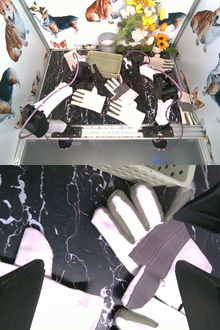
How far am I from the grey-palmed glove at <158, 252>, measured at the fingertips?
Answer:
23.0 centimetres
